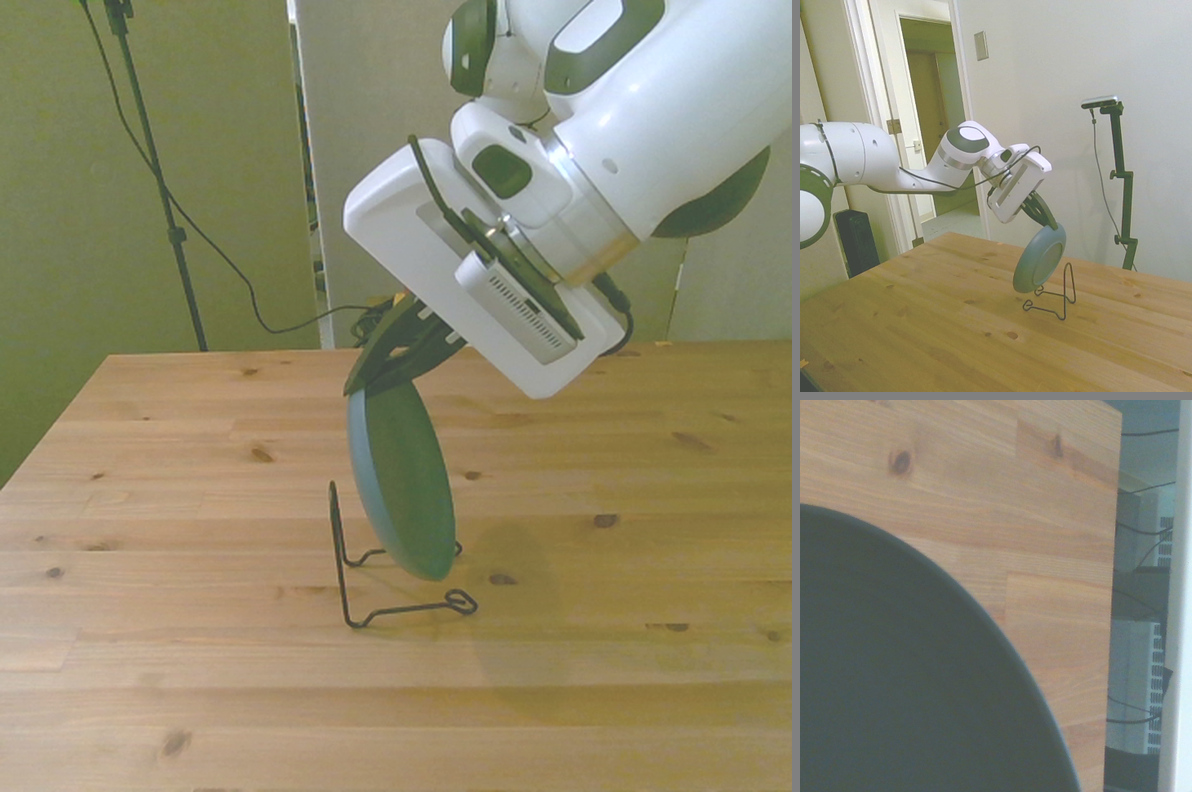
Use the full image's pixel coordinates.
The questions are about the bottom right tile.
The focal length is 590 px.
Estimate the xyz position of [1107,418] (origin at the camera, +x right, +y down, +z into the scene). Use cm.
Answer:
(11.2, -17.9, 60.8)

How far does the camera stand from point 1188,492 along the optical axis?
74.0 centimetres

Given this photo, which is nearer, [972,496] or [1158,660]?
[972,496]

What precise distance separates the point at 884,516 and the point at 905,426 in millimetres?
63

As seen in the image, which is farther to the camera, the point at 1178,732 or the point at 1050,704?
the point at 1178,732

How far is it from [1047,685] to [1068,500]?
172 millimetres

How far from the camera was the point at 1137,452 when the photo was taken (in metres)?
1.601

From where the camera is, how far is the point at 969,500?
44.9cm

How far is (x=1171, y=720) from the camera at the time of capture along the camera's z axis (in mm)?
728

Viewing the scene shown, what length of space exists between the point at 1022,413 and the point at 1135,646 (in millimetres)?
1935

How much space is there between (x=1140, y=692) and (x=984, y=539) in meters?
1.954

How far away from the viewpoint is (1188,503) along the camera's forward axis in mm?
740

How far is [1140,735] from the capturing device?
6.843 feet

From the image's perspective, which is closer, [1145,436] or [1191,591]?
[1191,591]

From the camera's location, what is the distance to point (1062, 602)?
55.8 centimetres

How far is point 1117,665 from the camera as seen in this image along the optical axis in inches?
90.08

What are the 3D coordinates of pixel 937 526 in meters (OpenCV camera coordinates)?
(-0.041, -0.050, 0.423)
